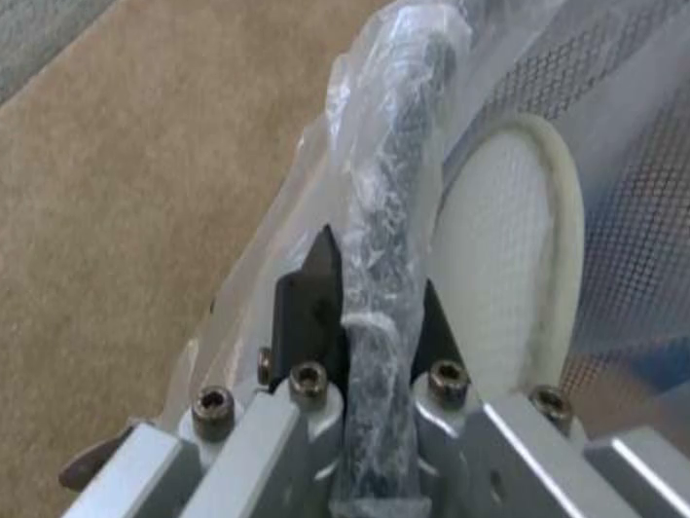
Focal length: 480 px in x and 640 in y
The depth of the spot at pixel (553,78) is 161 millimetres.
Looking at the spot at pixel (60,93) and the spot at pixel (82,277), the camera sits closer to the spot at pixel (82,277).
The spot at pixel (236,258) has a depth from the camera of 487 millimetres.
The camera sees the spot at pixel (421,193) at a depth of 112 millimetres.
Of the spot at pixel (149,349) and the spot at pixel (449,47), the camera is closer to the spot at pixel (449,47).
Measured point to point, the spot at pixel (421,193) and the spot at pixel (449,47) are 30 millimetres apart.
